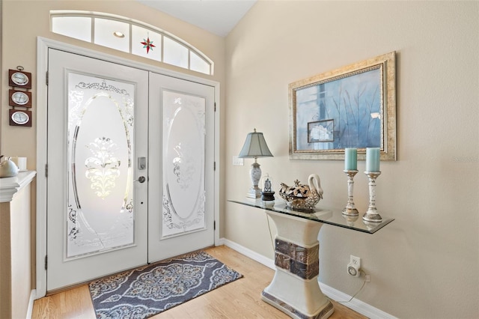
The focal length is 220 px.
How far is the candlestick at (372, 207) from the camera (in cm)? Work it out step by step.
Edge pixels: (371, 172), (372, 222)
True size ≈ 34.0 cm
Apparent size = √((372 − 371)² + (222 − 172)²) = 50 px
Distance = focal length × true size ÷ apparent size = 220 × 34.0 ÷ 50 = 149.6 cm
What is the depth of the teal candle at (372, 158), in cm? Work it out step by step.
Edge pixels: (372, 147), (372, 172)
True size ≈ 16.5 cm
Apparent size = 172 − 147 = 25 px
Distance = focal length × true size ÷ apparent size = 220 × 16.5 ÷ 25 = 145.2 cm
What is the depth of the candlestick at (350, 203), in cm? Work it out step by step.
Edge pixels: (349, 170), (350, 216)
True size ≈ 33.6 cm
Apparent size = √((350 − 349)² + (216 − 170)²) = 46 px
Distance = focal length × true size ÷ apparent size = 220 × 33.6 ÷ 46 = 160.7 cm
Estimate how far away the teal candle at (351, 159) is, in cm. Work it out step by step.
Edge pixels: (351, 147), (350, 170)
True size ≈ 16.2 cm
Apparent size = √((351 − 350)² + (170 − 147)²) = 23 px
Distance = focal length × true size ÷ apparent size = 220 × 16.2 ÷ 23 = 155.0 cm
